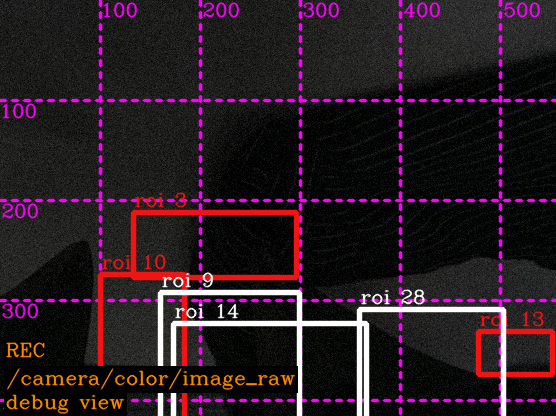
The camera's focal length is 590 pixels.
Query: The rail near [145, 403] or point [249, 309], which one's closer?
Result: Point [249, 309].
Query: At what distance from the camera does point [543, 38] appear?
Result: Approximately 0.197 m.
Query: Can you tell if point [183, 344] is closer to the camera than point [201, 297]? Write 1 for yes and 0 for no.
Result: 0
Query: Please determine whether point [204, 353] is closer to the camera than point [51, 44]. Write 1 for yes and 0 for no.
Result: 0
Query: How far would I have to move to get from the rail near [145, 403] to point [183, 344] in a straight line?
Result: Approximately 0.075 m.
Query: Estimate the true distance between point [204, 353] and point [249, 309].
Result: Approximately 0.110 m.
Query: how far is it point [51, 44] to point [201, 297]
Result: Approximately 0.107 m.
